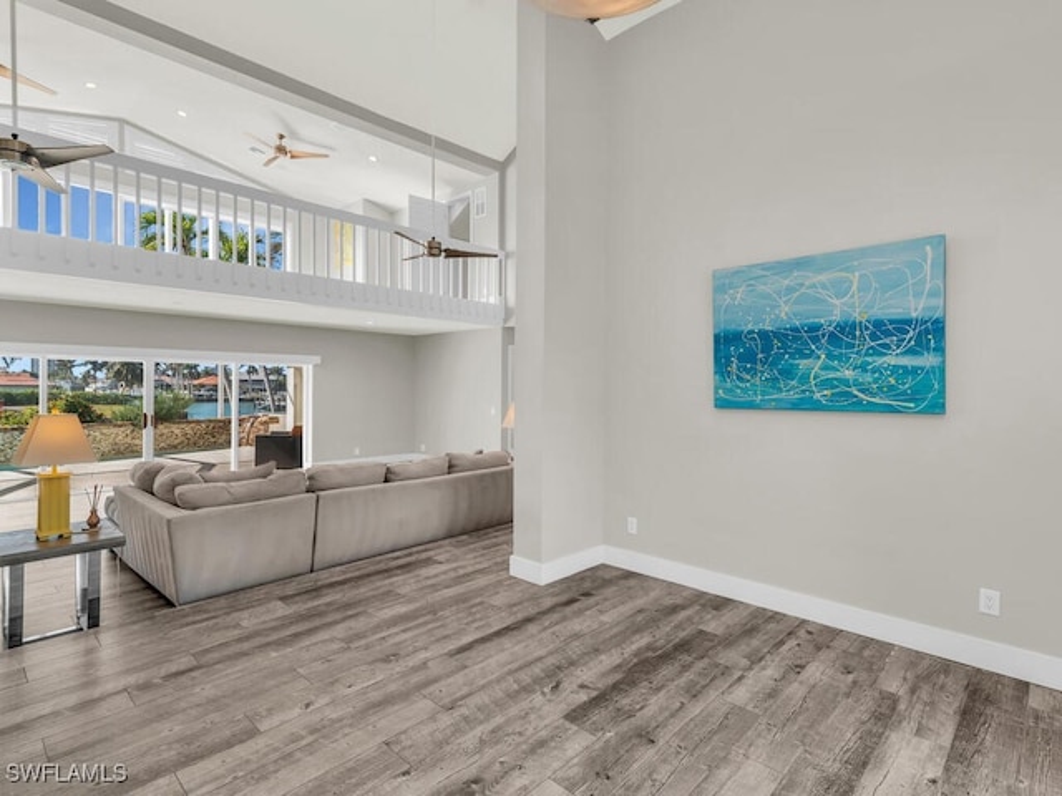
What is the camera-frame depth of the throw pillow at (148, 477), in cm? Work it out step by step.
Opposite edges: (158, 460), (141, 490)
Real size parallel to the image plane: about 26.0 cm
Size in pixels = sqrt((158 - 141)^2 + (490 - 460)^2) = 34 px
Focal length: about 550 px
Depth = focal length * real size / size in pixels = 550 * 26.0 / 34 = 420.6 cm
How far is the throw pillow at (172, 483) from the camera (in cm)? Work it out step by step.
Opposite edges: (157, 498), (194, 468)
Real size parallel to the image plane: about 32.4 cm
Size in pixels = sqrt((194 - 157)^2 + (498 - 468)^2) = 48 px
Depth = focal length * real size / size in pixels = 550 * 32.4 / 48 = 371.2 cm
